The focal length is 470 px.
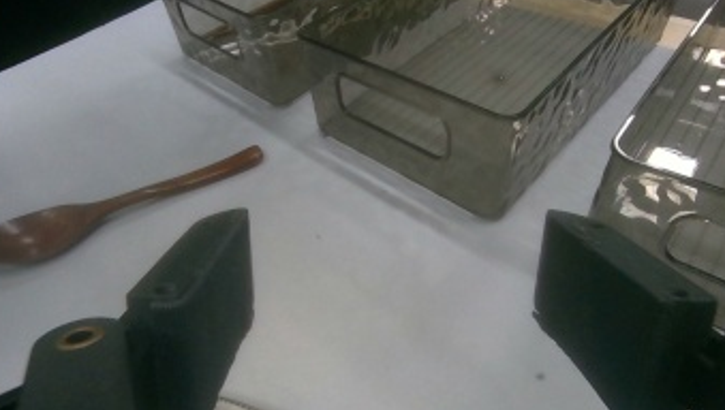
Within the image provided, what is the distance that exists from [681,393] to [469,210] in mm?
209

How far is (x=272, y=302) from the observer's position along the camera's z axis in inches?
9.79

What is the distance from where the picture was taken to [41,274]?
274mm

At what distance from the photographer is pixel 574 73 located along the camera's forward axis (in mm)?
245

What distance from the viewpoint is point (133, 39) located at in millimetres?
461

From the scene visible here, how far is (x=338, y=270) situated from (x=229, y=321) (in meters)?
0.178

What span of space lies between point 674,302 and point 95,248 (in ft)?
0.996

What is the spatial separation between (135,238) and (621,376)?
281 mm

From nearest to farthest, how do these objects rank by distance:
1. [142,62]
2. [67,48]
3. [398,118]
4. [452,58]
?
1. [398,118]
2. [452,58]
3. [142,62]
4. [67,48]

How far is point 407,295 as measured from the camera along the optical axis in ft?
0.802

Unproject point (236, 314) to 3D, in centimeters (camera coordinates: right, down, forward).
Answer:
(-2.3, 2.0, 8.6)

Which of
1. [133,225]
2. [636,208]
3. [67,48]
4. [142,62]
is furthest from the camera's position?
[67,48]

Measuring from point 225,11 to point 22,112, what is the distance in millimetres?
215

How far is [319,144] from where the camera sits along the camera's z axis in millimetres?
332

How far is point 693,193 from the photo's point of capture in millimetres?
181

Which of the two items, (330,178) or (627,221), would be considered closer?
(627,221)

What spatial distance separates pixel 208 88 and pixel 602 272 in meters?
0.375

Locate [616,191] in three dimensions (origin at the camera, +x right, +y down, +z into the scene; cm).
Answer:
(11.1, -0.6, 20.4)

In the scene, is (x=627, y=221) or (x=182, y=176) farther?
(x=182, y=176)

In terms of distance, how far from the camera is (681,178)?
0.594 feet

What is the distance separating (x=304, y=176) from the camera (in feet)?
1.023

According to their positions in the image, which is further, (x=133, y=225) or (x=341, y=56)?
(x=133, y=225)

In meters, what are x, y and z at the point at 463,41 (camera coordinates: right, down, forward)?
(0.086, -0.141, 0.402)
